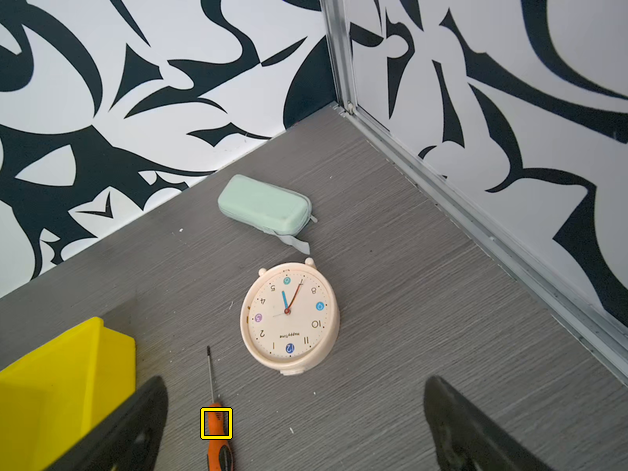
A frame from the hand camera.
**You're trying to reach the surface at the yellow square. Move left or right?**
left

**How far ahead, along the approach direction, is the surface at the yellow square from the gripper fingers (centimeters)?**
11.5

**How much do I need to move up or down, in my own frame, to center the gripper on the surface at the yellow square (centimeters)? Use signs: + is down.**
+22.6

